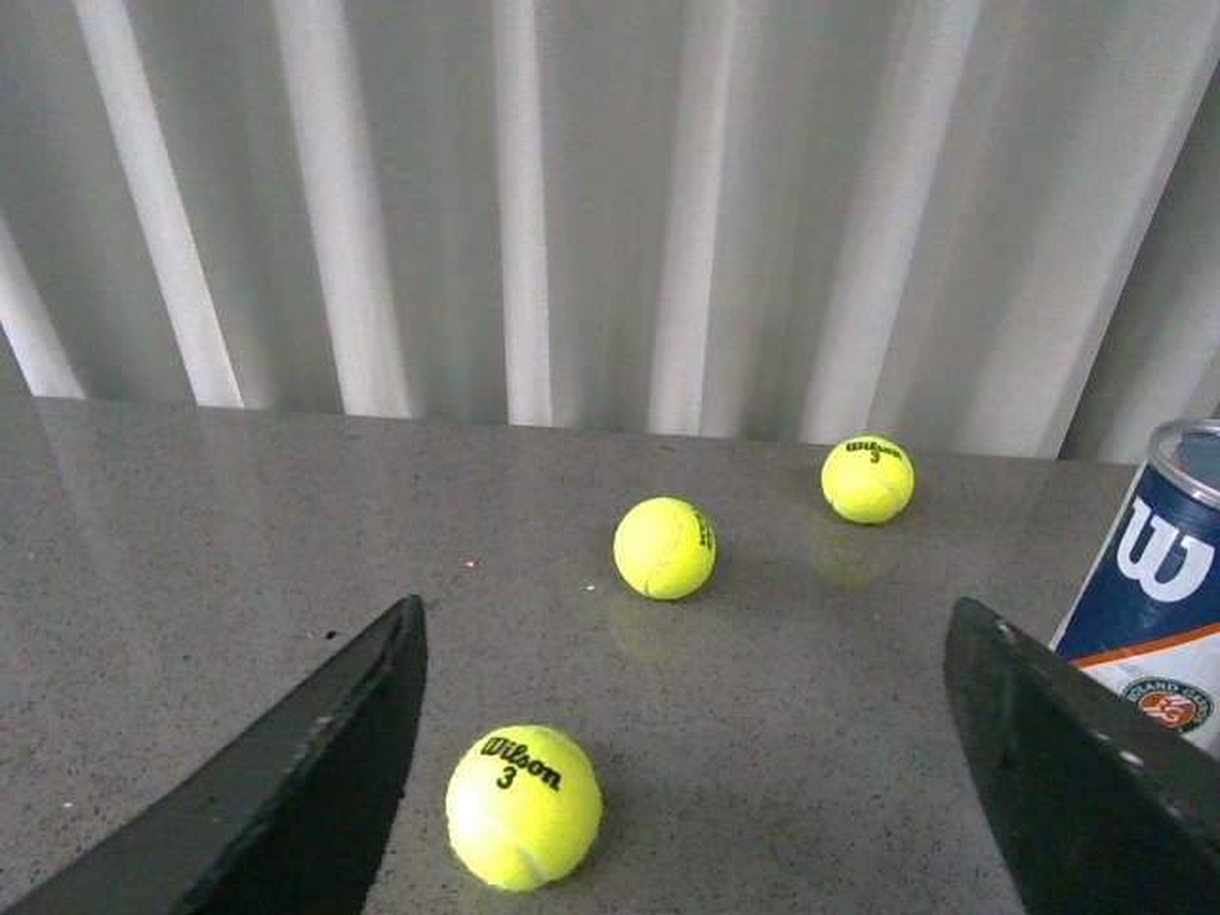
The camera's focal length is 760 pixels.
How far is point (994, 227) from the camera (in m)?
0.615
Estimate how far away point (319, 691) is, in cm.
7.9
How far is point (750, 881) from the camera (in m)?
0.345
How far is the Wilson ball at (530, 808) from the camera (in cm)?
33.2
